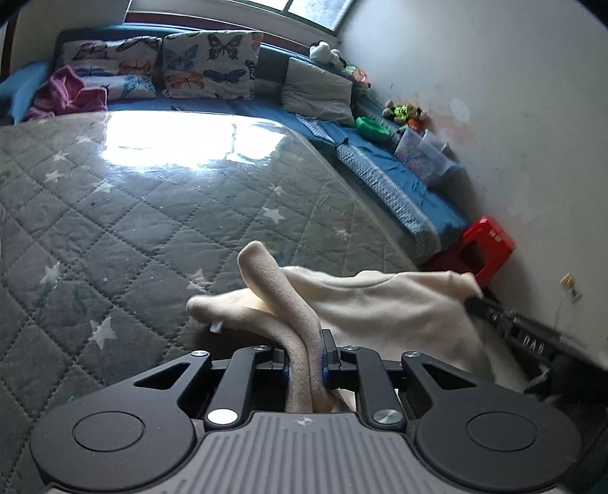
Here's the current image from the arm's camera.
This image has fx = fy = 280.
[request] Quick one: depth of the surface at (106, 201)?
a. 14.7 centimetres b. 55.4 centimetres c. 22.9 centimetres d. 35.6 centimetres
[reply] c.
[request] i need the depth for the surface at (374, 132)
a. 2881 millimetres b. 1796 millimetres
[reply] b.
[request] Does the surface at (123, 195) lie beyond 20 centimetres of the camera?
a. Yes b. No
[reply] a.
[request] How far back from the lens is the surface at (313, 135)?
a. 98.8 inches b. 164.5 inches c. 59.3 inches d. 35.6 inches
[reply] c.
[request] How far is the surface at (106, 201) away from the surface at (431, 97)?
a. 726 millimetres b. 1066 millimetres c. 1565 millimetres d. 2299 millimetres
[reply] d.
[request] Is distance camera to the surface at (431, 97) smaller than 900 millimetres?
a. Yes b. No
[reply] b.
